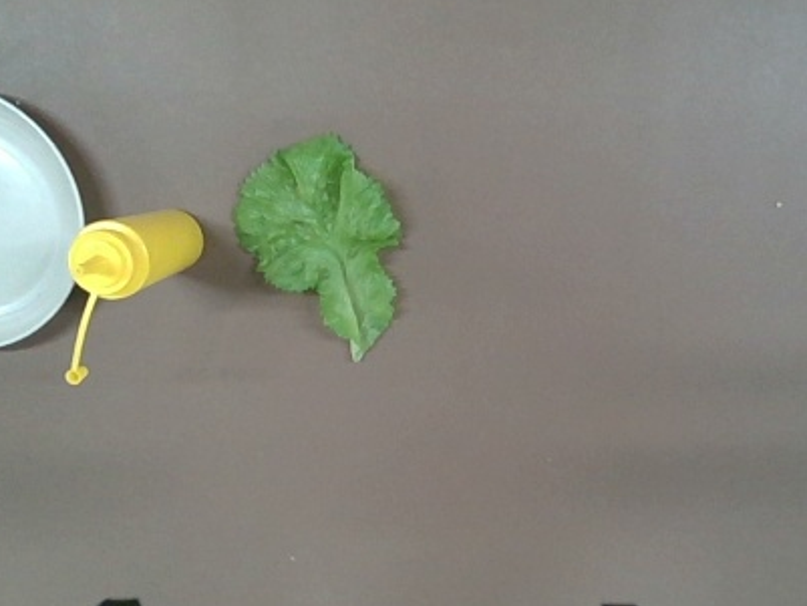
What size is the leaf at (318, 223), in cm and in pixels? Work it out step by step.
True size ~ 14.2 cm
Edges: (260, 166), (394, 299)
Size in the image = sqrt((394 - 260)**2 + (299 - 166)**2) = 189 px
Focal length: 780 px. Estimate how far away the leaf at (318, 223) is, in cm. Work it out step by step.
Depth = focal length * true size / size in the image = 780 * 14.2 / 189 = 58.6 cm
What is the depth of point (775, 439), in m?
0.643
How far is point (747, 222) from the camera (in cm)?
60.3
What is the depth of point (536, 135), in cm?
58.7
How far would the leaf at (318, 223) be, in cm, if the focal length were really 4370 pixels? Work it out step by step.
Depth = focal length * true size / size in the image = 4370 * 14.2 / 189 = 328.3 cm
